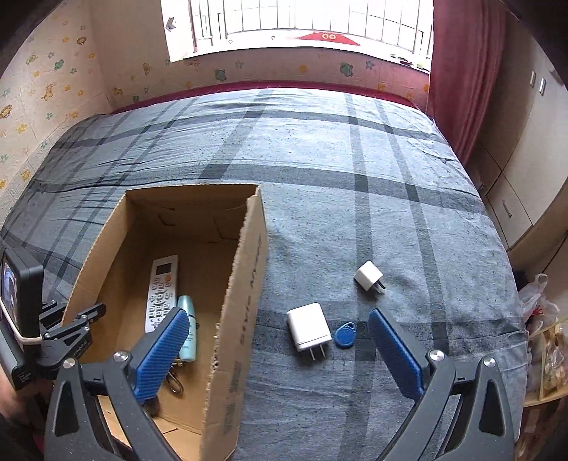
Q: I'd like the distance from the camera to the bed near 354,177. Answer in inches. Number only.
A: 16.2
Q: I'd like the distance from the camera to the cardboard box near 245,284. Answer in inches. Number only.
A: 7.9
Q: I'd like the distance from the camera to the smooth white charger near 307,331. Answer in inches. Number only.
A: 9.3
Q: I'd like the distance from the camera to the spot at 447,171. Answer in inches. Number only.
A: 16.7
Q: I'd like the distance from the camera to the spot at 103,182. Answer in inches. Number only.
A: 18.7
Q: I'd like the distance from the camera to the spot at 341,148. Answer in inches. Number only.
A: 18.6
